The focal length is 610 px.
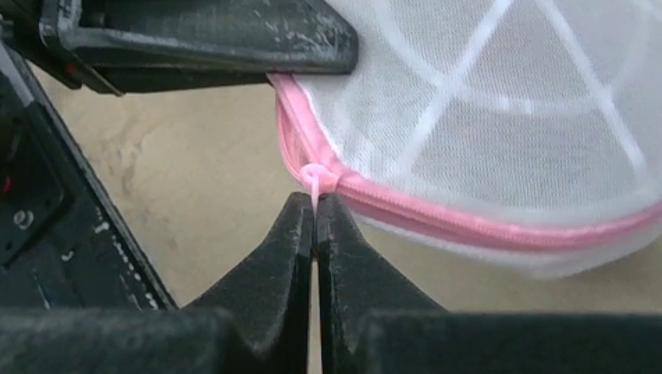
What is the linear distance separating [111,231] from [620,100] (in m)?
0.321

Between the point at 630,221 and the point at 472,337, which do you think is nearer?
the point at 472,337

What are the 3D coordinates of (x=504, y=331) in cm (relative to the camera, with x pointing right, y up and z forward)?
(1.0, -0.8, 3.4)

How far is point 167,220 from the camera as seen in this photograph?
1.248ft

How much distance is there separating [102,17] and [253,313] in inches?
4.84

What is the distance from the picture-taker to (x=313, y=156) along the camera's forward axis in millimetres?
161

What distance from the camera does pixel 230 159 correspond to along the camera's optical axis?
37.6 centimetres

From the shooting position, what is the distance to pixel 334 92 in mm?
170

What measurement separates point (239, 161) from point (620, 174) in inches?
9.62

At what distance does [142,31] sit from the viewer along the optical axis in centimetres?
16.9

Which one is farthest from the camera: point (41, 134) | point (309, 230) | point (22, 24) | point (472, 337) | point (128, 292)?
point (41, 134)

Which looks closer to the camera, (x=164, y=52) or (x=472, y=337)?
(x=472, y=337)

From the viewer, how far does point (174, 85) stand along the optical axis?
192 millimetres

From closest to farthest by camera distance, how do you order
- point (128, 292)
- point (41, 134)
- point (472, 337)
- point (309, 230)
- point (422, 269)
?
point (472, 337) < point (309, 230) < point (422, 269) < point (128, 292) < point (41, 134)

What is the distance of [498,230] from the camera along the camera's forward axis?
161 millimetres

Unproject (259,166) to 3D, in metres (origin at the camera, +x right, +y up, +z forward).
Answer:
(-0.043, 0.013, 0.363)

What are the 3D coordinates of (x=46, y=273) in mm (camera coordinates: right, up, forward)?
(-191, -58, 407)

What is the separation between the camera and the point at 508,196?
16.3 centimetres

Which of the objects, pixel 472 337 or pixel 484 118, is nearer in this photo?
pixel 472 337

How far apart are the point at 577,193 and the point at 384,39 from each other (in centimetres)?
6.9

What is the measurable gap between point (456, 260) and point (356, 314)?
0.219 meters

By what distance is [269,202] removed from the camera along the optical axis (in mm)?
350

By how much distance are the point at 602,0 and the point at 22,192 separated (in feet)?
1.345
